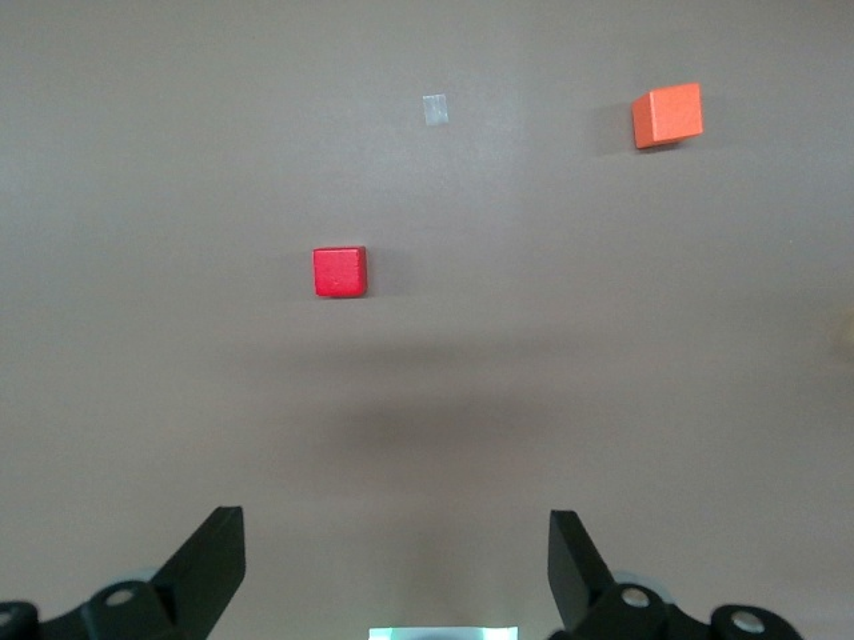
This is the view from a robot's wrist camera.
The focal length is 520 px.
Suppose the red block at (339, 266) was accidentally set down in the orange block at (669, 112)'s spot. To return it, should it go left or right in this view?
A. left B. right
A.
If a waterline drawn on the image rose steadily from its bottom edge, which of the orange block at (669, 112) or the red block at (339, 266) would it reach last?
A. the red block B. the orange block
B.
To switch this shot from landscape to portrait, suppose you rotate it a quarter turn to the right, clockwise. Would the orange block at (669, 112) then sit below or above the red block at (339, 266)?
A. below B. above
A.
